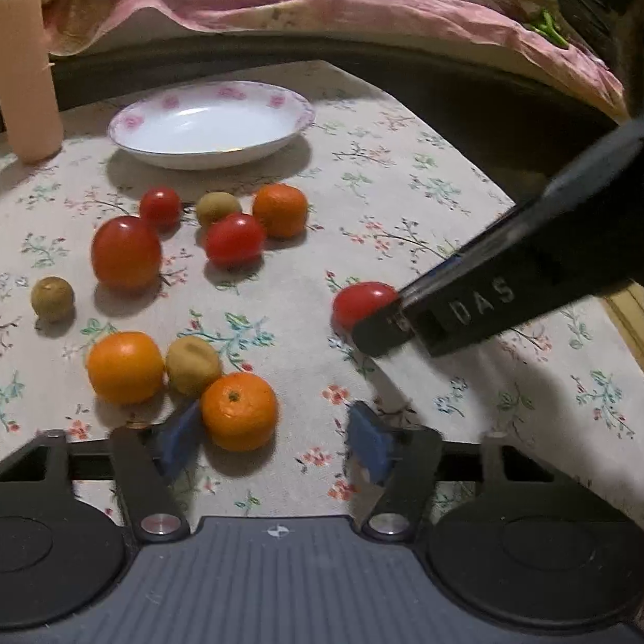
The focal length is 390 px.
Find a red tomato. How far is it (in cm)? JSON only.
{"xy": [236, 238], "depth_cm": 20.9}
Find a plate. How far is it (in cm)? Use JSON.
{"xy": [202, 126], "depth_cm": 33.8}
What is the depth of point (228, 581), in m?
0.048
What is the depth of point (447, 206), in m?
0.273
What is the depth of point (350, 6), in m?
0.342
